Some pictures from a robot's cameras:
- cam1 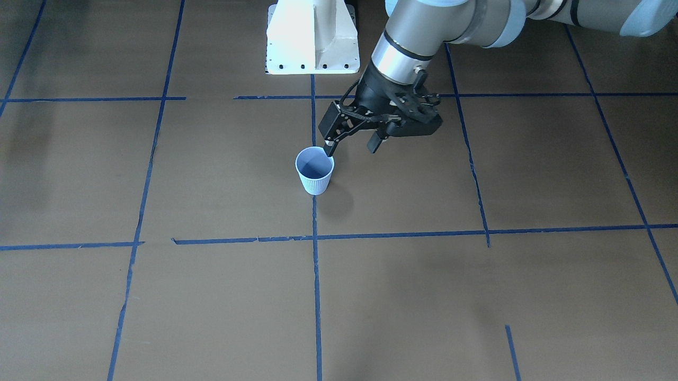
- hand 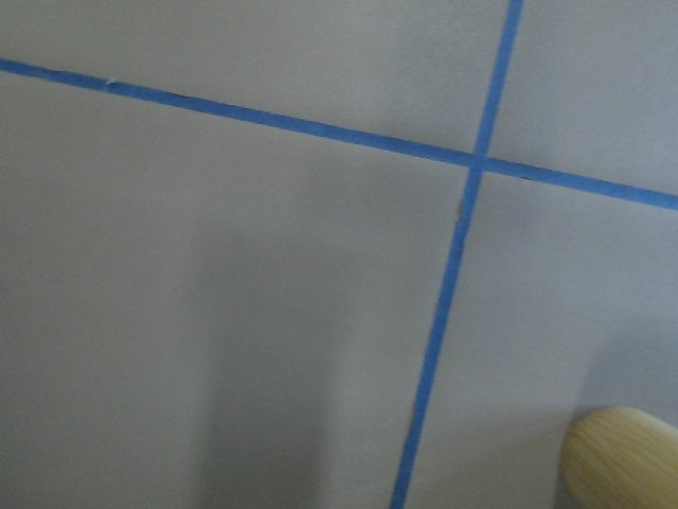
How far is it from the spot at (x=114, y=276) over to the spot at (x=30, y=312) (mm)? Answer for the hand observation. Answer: approx. 73mm
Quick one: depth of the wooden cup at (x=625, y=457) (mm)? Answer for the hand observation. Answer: approx. 282mm
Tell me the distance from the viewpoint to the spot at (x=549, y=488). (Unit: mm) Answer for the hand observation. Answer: approx. 345mm
